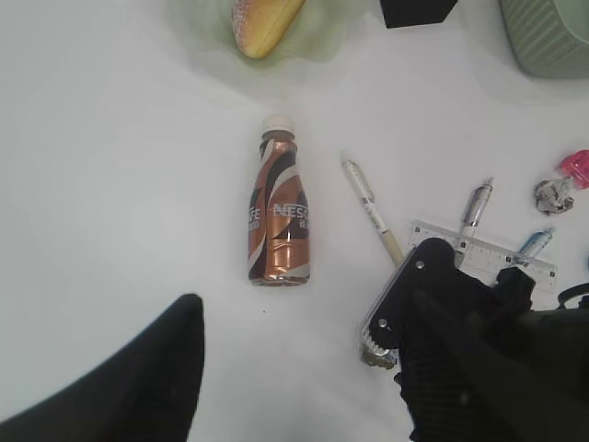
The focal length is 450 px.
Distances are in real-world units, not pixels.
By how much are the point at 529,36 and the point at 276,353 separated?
43.0 cm

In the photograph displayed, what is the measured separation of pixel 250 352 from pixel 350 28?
14.44 inches

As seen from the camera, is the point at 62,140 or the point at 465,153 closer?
the point at 62,140

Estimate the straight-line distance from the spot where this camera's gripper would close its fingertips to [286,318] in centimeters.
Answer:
33.0

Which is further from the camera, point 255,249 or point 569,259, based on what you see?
point 569,259

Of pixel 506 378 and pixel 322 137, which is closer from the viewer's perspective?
pixel 506 378

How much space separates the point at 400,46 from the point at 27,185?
418 mm

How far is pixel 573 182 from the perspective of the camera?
1.675ft

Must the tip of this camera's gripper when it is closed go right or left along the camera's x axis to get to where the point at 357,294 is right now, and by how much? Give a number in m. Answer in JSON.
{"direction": "right", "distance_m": 0.060}

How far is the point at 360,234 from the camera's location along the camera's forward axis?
0.47 meters

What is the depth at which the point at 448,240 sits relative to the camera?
1.563 feet

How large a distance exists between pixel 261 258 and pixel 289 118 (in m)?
0.15

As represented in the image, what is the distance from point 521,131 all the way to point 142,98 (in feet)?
1.37

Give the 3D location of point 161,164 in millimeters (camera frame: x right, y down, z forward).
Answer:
(-134, -42, 455)

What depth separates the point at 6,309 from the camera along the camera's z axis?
0.41 metres

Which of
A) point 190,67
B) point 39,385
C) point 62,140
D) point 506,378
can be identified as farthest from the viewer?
point 190,67

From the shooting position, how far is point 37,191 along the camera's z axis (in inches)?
17.07

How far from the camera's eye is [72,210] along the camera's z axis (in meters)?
0.43

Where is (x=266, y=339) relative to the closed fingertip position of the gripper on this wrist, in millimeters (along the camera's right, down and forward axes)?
(-30, 95, 314)

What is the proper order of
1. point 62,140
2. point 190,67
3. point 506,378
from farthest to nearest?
point 190,67 → point 62,140 → point 506,378

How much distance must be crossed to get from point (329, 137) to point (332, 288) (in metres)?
0.16

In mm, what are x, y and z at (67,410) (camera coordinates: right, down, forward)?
(-35, 31, 69)

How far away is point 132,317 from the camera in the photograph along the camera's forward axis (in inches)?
16.61

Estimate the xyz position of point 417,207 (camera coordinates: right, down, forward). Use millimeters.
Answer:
(130, 1, 483)

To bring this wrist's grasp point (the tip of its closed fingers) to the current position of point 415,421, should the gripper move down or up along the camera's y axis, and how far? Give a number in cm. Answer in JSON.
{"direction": "down", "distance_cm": 1.9}

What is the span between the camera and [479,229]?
0.49 meters

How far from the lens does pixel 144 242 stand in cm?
43.7
